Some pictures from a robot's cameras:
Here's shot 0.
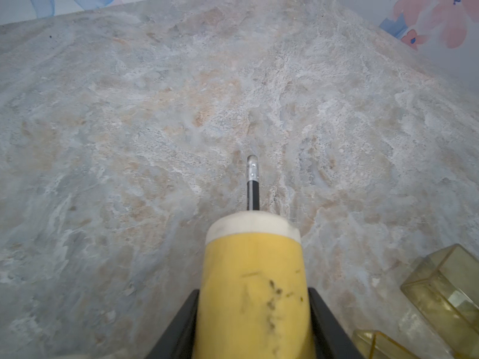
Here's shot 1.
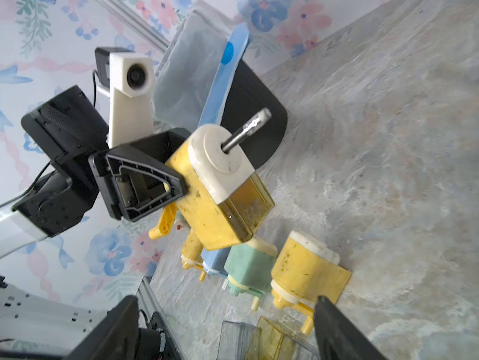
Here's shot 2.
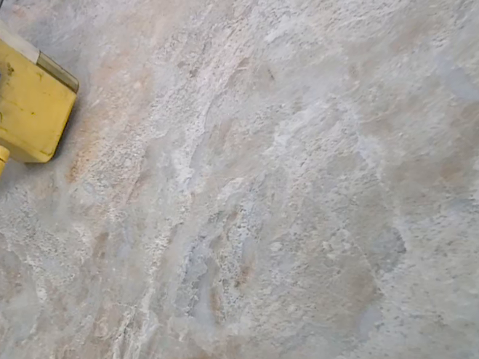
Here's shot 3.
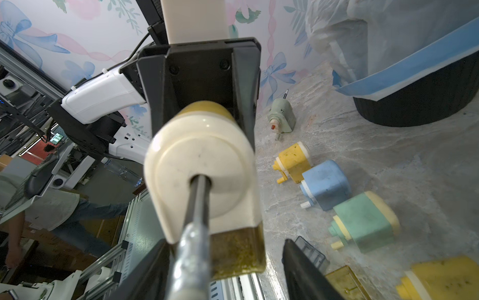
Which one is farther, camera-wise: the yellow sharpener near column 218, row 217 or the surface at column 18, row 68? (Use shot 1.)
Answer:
the surface at column 18, row 68
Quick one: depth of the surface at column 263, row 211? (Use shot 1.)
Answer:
18.1 cm
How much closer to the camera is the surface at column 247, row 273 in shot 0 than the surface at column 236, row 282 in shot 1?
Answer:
25.1 cm
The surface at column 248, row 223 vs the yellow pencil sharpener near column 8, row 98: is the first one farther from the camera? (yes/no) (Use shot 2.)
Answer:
no
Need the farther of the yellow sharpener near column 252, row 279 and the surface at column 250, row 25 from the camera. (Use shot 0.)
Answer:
the surface at column 250, row 25
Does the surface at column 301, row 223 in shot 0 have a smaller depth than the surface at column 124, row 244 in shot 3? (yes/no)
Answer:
yes
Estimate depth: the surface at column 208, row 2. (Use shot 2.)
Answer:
34.1 cm
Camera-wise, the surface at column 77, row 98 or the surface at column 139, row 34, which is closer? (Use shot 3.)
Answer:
the surface at column 77, row 98
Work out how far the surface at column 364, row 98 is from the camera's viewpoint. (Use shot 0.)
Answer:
25.8 cm
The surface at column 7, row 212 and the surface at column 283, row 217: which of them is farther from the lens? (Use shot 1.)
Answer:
the surface at column 283, row 217
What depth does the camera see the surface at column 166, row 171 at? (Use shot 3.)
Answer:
6.2 cm
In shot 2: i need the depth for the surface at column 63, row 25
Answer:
39.8 cm
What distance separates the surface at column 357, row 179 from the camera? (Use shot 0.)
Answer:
19.6 cm
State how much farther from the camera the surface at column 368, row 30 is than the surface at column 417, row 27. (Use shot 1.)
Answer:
7.8 cm
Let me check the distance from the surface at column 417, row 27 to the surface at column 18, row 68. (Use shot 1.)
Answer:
91.1 cm
